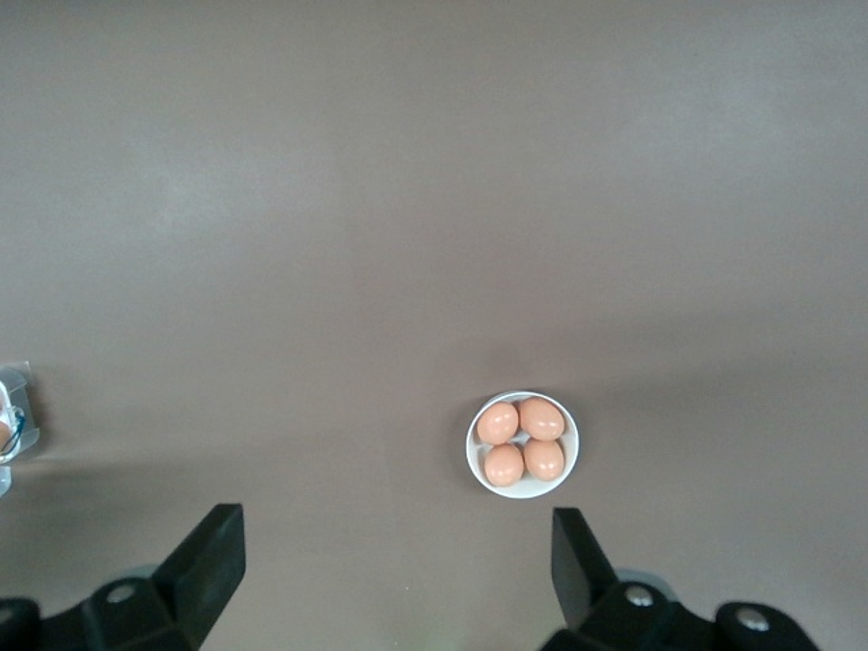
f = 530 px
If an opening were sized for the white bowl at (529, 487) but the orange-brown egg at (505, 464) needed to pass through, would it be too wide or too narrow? too wide
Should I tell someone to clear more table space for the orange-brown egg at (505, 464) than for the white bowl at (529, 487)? no
